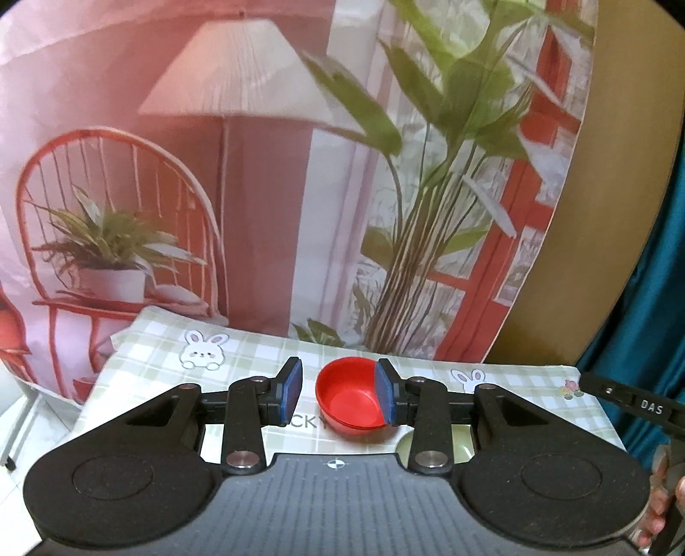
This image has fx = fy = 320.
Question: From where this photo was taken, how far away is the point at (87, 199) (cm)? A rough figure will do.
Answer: 37 cm

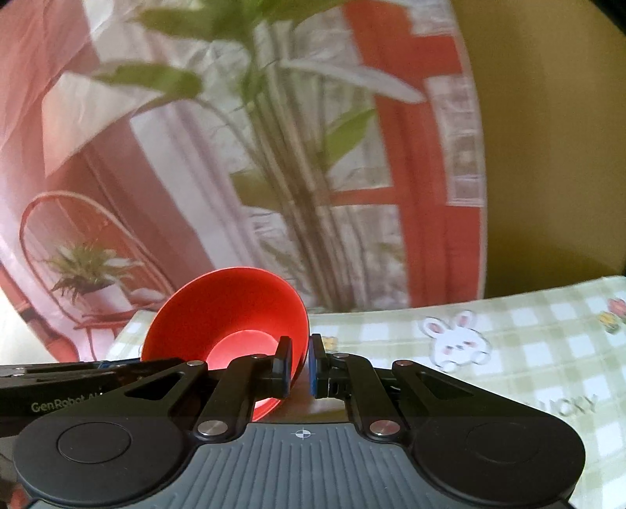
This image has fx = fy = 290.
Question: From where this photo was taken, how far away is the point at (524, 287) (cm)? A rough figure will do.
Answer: 36 cm

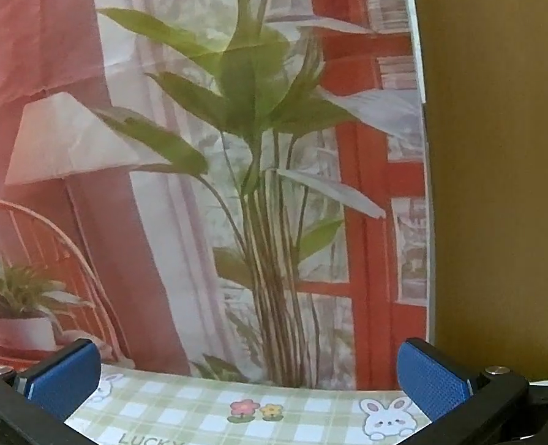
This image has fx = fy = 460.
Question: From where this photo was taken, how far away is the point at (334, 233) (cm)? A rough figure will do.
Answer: 60 cm

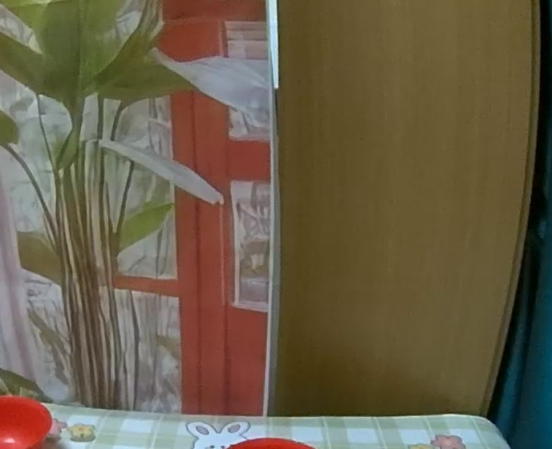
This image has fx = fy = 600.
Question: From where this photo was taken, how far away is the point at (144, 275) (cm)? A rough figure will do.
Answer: 69 cm

